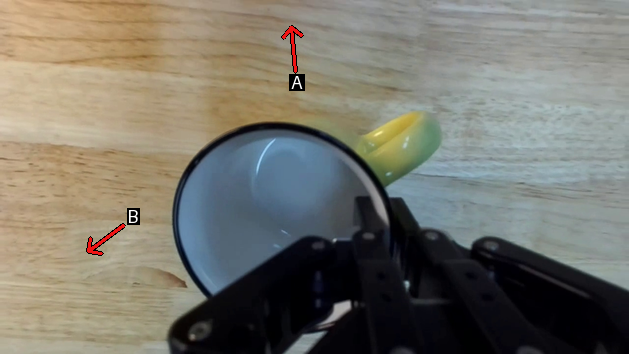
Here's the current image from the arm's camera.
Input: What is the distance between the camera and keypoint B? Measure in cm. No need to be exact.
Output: about 26 cm
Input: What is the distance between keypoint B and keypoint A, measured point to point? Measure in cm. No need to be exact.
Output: about 21 cm
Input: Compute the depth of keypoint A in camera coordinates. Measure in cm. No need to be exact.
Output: about 21 cm
